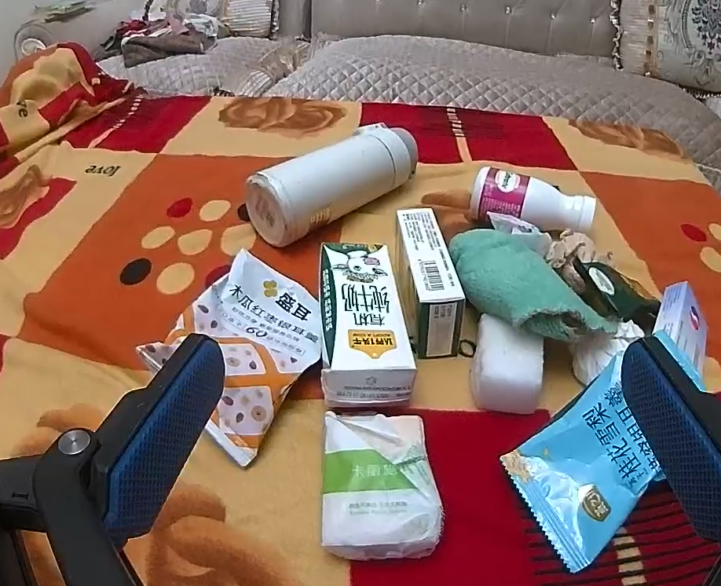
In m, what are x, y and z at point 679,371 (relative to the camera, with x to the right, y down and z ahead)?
(0.066, 0.020, 0.086)

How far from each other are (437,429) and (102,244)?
0.338 m

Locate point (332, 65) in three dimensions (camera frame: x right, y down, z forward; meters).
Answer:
(-0.088, -0.610, 1.209)

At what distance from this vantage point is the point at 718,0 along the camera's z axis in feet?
3.414

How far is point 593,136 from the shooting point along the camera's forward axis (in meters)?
0.588

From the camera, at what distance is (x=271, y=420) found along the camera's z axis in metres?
0.256

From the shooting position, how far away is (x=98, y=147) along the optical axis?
1.903 feet

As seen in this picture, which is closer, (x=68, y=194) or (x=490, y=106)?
(x=68, y=194)

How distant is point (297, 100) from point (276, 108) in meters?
0.041

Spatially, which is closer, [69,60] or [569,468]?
[569,468]

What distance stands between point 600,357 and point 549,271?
63mm

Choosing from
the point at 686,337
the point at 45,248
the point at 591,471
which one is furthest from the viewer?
the point at 45,248

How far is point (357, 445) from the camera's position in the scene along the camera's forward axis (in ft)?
0.767

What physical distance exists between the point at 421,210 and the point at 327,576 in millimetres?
253

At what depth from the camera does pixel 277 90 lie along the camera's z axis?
1.206 meters

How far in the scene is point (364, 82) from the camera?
116.0 centimetres

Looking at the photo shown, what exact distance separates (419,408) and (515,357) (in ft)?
0.208

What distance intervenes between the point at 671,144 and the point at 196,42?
1344 mm

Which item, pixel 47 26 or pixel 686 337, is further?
pixel 47 26

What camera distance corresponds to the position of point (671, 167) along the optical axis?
0.516 m

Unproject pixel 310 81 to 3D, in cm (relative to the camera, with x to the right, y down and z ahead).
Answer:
(-14.3, -55.2, 118.9)

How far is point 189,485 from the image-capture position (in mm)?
235

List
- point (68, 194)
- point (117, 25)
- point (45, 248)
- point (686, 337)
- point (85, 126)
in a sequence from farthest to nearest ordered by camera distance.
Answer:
1. point (117, 25)
2. point (85, 126)
3. point (68, 194)
4. point (45, 248)
5. point (686, 337)
